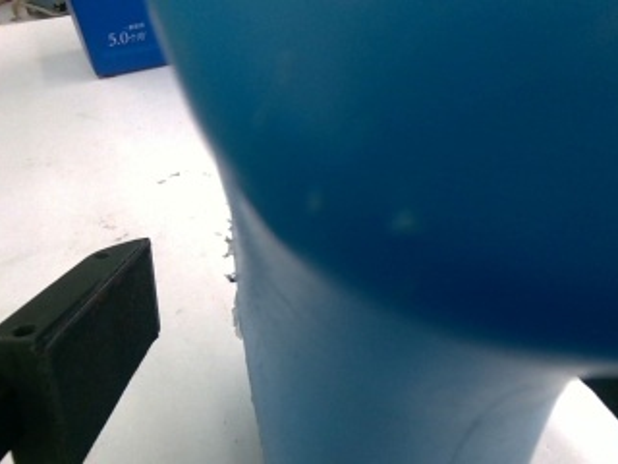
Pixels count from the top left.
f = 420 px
Which is nearest the camera out of the surface at <161, 260> and the surface at <6, 126>?

surface at <161, 260>

Figure out whether the surface at <51, 60> or the surface at <190, 397> is nearer the camera.

surface at <190, 397>

The surface at <151, 190> is it farther from camera than the surface at <147, 35>?

No.

Tell me how far it is between the surface at <6, 126> and the surface at <168, 207>. (Unit: cm) A rough figure will do. Number only.

18

What depth does the camera see the surface at <168, 207> at? (Unit: cm) A rough figure will do. Number only.

25

How far is the surface at <51, 60> from the surface at <161, 260>? (Unit: cm) A rough figure will do. Number only.

33

